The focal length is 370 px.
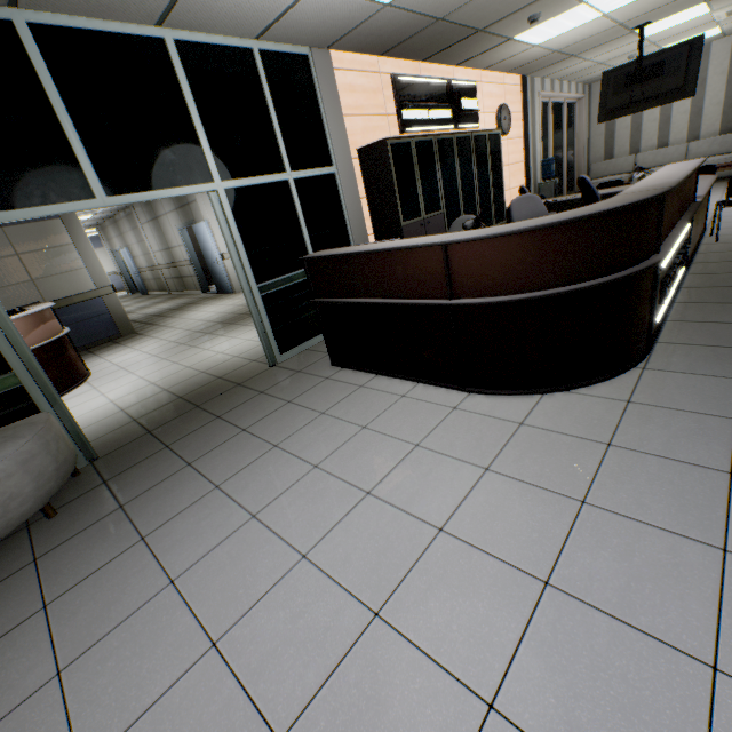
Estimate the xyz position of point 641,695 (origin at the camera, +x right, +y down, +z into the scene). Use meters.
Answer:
(0.85, 1.02, 1.13)

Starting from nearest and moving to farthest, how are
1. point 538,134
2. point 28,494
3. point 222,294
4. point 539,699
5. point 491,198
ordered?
point 539,699 < point 28,494 < point 491,198 < point 538,134 < point 222,294

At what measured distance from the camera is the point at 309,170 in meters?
4.49

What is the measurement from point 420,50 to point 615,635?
21.8ft

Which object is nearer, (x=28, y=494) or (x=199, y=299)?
(x=28, y=494)

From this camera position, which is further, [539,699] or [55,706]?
[55,706]

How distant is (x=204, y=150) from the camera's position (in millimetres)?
3600

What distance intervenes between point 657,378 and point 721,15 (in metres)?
9.09

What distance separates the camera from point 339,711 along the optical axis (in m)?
1.26

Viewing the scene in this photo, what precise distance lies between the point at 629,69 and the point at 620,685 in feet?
30.6

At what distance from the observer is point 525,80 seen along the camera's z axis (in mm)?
8141

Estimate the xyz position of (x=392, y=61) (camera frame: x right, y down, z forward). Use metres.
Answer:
(0.39, -4.37, 5.25)

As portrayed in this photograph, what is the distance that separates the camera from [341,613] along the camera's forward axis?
1561mm

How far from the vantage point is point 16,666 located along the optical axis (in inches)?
65.6

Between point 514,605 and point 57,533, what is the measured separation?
286cm

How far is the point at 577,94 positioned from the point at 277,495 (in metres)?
13.6

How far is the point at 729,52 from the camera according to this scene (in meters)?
9.16

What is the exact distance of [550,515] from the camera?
1.77 metres

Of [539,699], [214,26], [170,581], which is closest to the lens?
[539,699]

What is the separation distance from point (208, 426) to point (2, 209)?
2210mm

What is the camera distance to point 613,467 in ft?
6.40

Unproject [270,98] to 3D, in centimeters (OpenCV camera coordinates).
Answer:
(-105, -293, 402)

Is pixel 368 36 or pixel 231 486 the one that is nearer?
pixel 231 486
